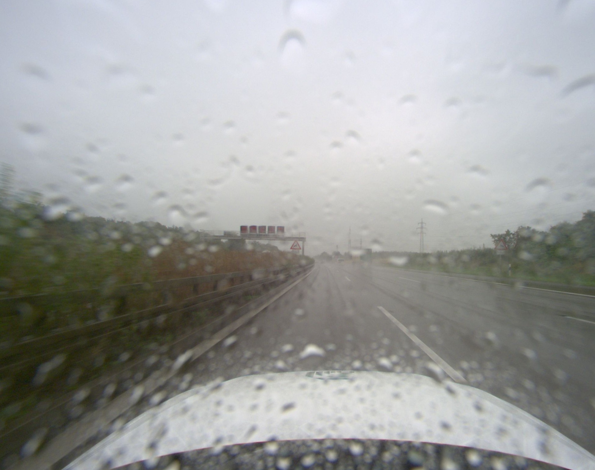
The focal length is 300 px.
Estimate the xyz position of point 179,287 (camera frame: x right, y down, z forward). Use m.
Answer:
(-2.74, 1.25, 7.25)

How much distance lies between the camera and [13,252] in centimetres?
321

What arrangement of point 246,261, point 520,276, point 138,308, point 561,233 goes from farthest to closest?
point 561,233
point 520,276
point 246,261
point 138,308

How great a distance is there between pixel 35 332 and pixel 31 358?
30cm

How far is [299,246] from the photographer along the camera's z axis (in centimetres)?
3090

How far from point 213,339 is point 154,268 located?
174 centimetres

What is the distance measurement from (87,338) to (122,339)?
16.0 inches

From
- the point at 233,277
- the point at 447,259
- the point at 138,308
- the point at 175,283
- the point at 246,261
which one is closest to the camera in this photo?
the point at 138,308

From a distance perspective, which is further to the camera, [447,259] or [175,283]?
[447,259]

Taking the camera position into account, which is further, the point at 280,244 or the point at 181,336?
the point at 280,244

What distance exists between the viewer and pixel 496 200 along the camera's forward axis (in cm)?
2521

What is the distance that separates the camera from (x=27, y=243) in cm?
330

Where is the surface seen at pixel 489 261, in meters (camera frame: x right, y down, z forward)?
(21.56, 2.86, 31.21)

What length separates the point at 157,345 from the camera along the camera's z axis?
498 cm

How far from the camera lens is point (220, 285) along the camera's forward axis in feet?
32.1

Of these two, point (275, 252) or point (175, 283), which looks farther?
point (275, 252)

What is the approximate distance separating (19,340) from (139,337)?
1683 mm

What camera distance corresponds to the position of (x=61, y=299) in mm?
3707

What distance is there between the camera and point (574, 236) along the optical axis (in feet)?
71.4

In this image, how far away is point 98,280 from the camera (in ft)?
13.2

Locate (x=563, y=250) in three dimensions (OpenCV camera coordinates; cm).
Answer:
(2077, 119, 2124)

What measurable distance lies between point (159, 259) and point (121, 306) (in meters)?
2.41

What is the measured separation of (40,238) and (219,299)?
6541 mm
